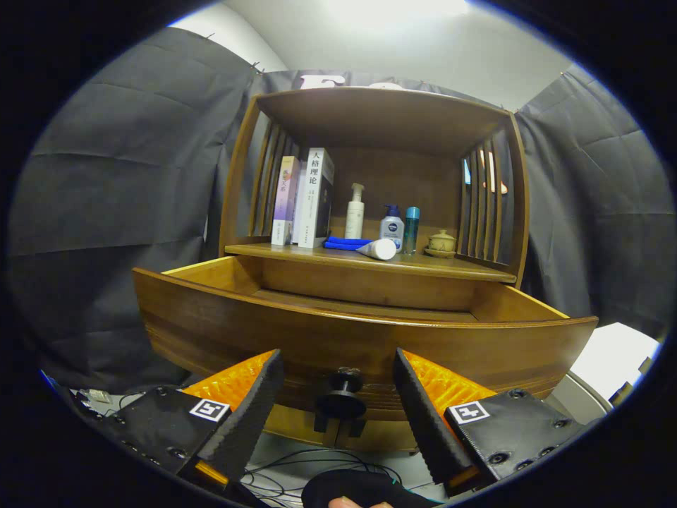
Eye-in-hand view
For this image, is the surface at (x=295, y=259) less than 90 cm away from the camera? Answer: yep
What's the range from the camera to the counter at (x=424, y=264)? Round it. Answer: 37 cm
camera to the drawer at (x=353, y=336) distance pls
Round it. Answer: 15 cm
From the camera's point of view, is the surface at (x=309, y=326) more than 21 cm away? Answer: nope
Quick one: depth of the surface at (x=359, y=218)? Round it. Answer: 58 cm
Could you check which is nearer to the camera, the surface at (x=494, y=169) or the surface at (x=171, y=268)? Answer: the surface at (x=494, y=169)
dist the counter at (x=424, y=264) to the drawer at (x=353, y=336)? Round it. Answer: 26 cm
